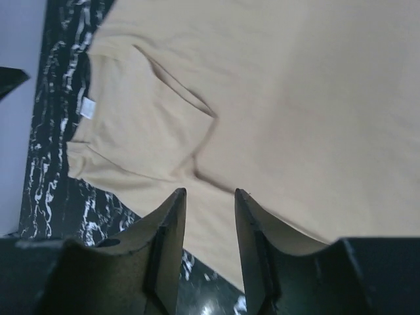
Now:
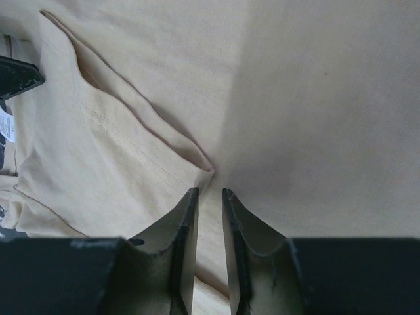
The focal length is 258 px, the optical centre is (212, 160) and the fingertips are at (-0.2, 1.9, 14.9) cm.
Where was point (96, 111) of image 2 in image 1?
[158, 92]
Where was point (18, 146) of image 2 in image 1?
[92, 121]
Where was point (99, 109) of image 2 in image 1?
[160, 91]
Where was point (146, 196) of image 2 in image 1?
[179, 137]
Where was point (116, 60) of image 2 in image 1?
[171, 69]
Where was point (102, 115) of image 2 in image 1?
[161, 95]
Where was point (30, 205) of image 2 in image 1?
[94, 158]
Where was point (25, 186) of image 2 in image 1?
[95, 144]
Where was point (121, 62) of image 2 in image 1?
[174, 70]
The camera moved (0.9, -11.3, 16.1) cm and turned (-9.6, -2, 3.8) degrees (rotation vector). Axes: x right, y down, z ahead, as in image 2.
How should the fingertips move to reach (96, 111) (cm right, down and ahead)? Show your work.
Match in image 1: (158, 92)
Lens distortion: small
With the camera's turn undone = (158, 92) rotated by (9.6, 2, -3.8) degrees = (158, 48)
Parallax in y = 48 - 111 = -63 px
Pixels from centre = 48 - 160 = -112 px
Depth = (focal length * move down - pixels from centre * move ahead) / parallax = (258 * (-11.3) - (-112) * 16.1) / (-63) = (-2915.4 - (-1803.2)) / (-63) = -1112.2 / (-63) = 17.7 cm
Right of the camera = (x - centre x) * depth / focal length = (96 - 212) * 17.7 / 258 = -8.0 cm
Down from the camera = (y - centre y) * depth / focal length = (111 - 160) * 17.7 / 258 = -3.4 cm
From the fingertips = (right, down, depth) - fingertips = (-8.0, -3.4, 17.7) - (-0.2, 1.9, 14.9) = (-7.8, -5.3, 2.8) cm
Between the fingers? no
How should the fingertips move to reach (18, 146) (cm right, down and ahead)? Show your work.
Match in image 1: (92, 121)
Lens distortion: small
With the camera's turn undone = (92, 121) rotated by (9.6, 2, -3.8) degrees = (95, 84)
Parallax in x = 95 - 18 = 77 px
Pixels from centre = 95 - 212 = -117 px
Depth = (focal length * move right - pixels from centre * move ahead) / parallax = (258 * 0.9 - (-117) * 16.1) / 77 = (232.2 - (-1883.7)) / 77 = 2115.9 / 77 = 27.5 cm
Right of the camera ~ -21.1 cm
Down from the camera ~ -1.5 cm
From the fingertips = (right, down, depth) - fingertips = (-21.1, -1.5, 27.5) - (-0.2, 1.9, 14.9) = (-20.9, -3.4, 12.6) cm
Between the fingers? no
